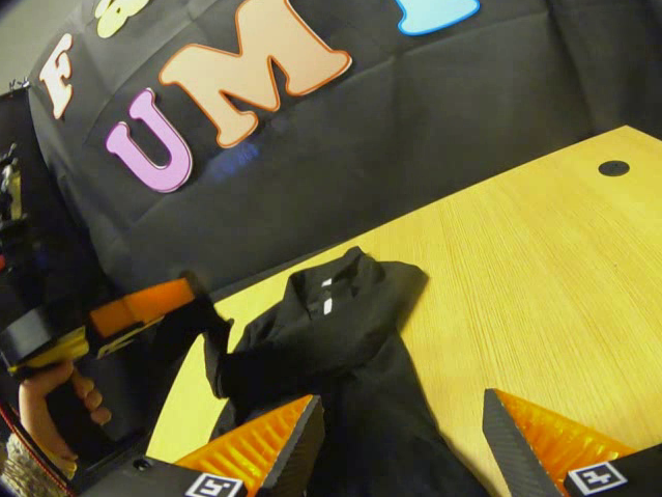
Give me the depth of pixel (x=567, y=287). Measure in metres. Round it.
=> Around 0.29 m.
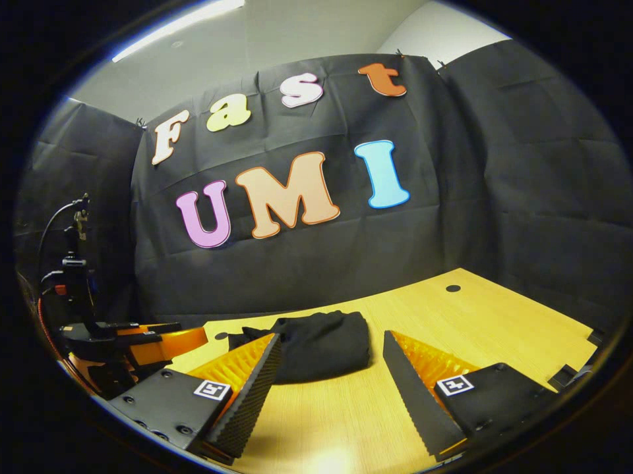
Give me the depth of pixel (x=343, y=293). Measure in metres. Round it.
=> Around 0.82 m.
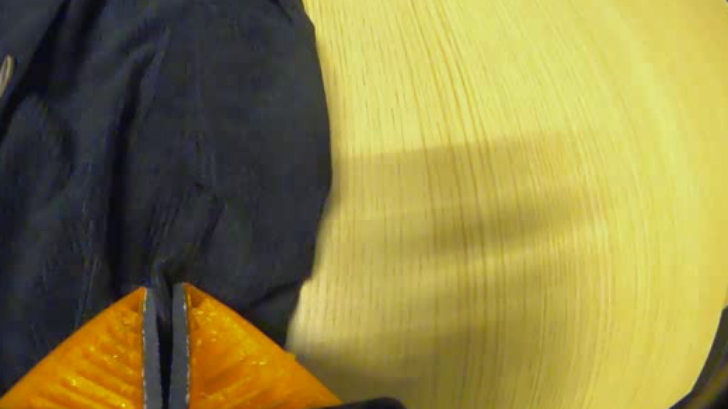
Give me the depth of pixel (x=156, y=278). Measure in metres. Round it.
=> Around 0.14 m.
